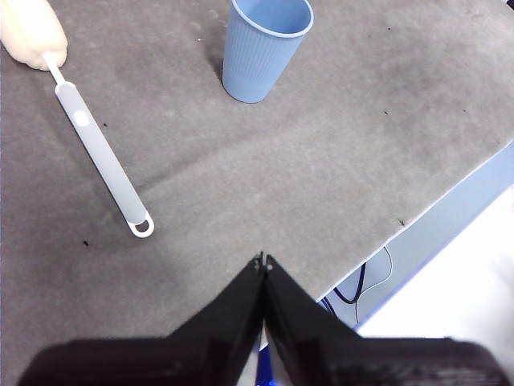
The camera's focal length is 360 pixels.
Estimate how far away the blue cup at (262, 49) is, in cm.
36.5
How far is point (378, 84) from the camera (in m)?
0.51
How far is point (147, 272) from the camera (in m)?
0.30
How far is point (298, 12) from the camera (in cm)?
35.8
